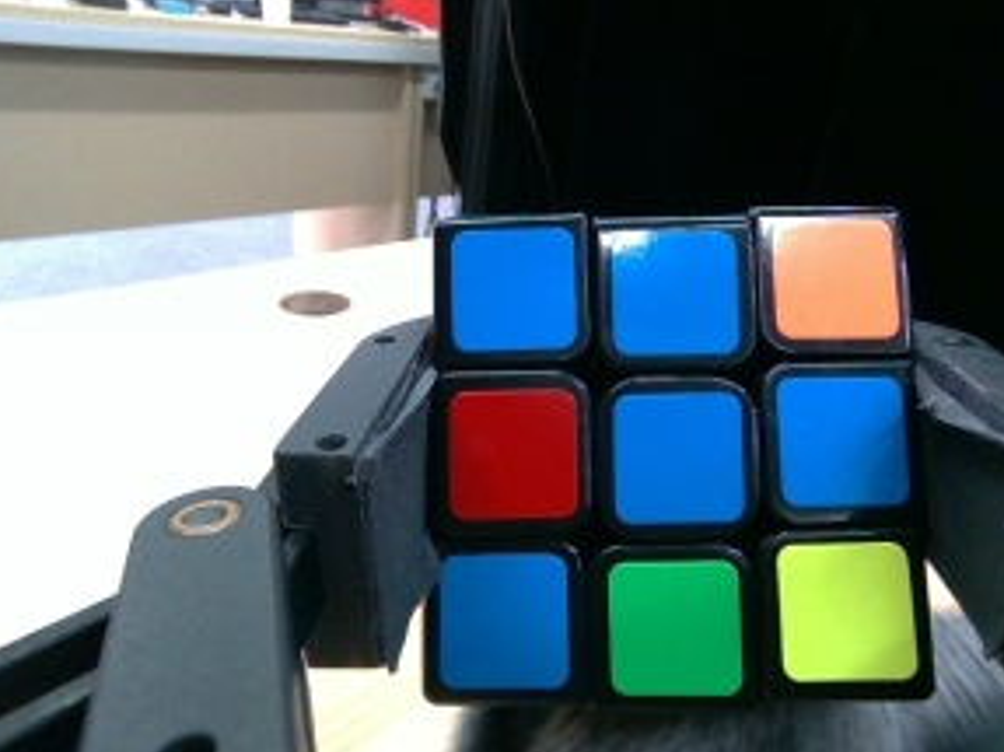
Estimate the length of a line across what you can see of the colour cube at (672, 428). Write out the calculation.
Real size ≈ 6.1 cm
Edge pixels: (667, 217), (679, 699)
Apparent size = √((679 − 667)² + (699 − 217)²) = 482 px
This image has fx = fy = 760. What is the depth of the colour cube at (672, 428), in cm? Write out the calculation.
Distance = focal length × real size / apparent size = 760 × 6.1 / 482 = 9.6 cm
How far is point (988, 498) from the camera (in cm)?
7.9
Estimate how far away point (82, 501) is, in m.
0.306
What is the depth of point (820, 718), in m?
0.127
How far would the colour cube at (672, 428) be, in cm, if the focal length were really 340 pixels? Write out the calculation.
Distance = focal length × real size / apparent size = 340 × 6.1 / 482 = 4.3 cm
